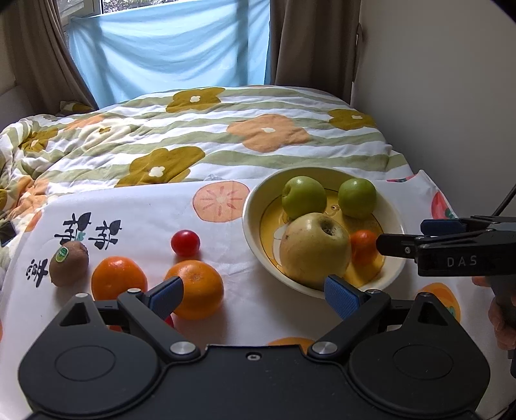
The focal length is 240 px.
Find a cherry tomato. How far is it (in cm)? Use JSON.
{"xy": [185, 242], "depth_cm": 26.0}
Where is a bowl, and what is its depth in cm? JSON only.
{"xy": [267, 191], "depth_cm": 31.2}
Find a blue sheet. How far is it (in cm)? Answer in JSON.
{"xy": [128, 54], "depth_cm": 108.8}
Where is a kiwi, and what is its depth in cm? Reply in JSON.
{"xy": [68, 263], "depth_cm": 22.0}
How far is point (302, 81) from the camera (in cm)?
126.1
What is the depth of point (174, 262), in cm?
26.5
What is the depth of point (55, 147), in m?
0.78
